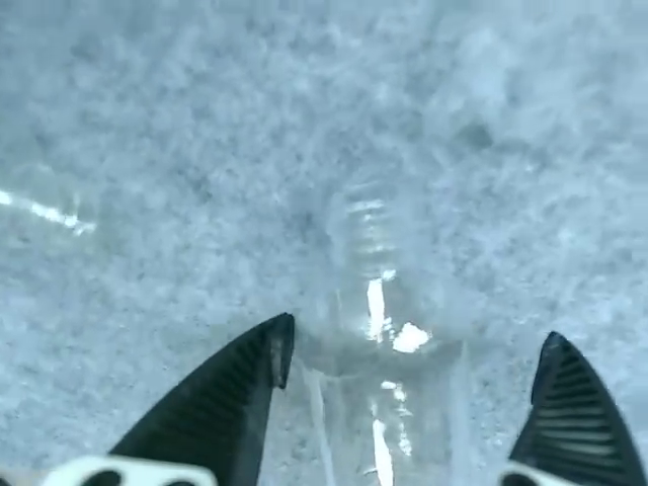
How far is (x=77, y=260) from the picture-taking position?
0.461 ft

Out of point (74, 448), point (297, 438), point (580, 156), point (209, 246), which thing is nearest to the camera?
point (580, 156)

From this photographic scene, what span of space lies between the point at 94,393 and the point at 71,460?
0.158 feet

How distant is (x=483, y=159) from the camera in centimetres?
10.8

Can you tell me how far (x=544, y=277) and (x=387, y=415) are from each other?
7.0 centimetres

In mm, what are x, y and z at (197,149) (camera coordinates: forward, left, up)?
(117, 35, 24)

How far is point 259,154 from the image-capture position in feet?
0.378

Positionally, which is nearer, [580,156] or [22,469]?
[580,156]

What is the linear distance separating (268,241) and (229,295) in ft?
0.079

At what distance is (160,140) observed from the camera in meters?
0.117

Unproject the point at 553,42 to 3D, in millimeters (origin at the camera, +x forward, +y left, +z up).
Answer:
(94, -45, 42)

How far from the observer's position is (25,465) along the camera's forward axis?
20.0 centimetres

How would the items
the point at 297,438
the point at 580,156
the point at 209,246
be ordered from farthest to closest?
the point at 297,438 → the point at 209,246 → the point at 580,156

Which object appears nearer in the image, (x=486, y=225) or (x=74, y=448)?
(x=486, y=225)

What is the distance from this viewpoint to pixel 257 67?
0.345 ft

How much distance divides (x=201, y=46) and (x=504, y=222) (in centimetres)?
8.4

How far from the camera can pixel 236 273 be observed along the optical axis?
134mm

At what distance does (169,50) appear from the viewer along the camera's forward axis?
106 millimetres

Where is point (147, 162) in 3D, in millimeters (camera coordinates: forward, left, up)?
(121, 50, 21)

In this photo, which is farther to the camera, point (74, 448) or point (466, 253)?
point (74, 448)

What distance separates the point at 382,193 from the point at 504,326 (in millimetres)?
53

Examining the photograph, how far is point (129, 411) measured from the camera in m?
0.172

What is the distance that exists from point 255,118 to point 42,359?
0.125 meters
